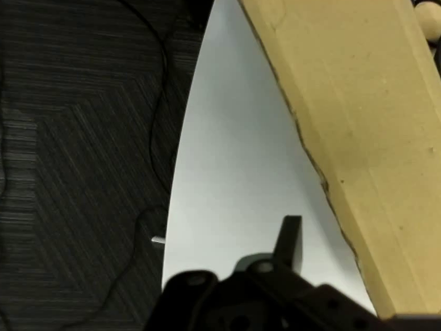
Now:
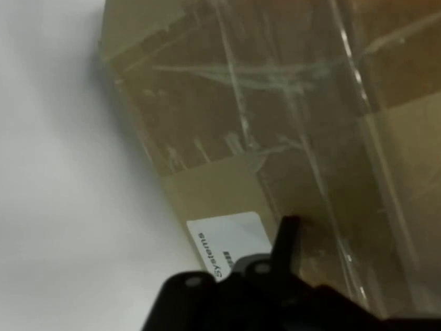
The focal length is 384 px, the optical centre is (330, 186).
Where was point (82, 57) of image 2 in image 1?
out of view
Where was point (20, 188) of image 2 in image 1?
out of view
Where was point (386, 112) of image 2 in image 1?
out of view
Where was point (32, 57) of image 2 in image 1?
out of view
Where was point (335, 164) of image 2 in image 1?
out of view
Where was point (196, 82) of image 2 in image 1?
out of view
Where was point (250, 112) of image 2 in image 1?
out of view
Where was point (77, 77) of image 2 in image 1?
out of view
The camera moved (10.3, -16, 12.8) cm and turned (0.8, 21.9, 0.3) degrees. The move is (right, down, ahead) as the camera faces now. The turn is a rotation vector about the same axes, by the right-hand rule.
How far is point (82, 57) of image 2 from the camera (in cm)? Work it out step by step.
Match in image 1: out of view, so can't triangulate
Depth ≈ 19.9 cm
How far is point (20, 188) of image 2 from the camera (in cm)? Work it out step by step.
Match in image 1: out of view, so can't triangulate
Depth ≈ 18.4 cm
